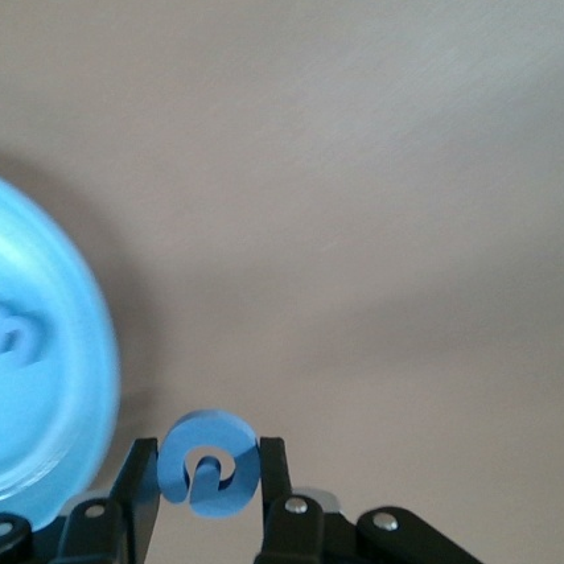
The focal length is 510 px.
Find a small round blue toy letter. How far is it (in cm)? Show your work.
Location: (206, 428)
Edge pixels: (208, 410), (208, 517)
Apparent size = 517 − 410 = 107 px
Physical size ≈ 3.1 cm
Distance = focal length × physical size / apparent size = 510 × 3.1 / 107 = 14.8 cm
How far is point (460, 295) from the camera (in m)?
0.243
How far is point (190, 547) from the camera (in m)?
0.266
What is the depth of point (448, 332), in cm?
24.6
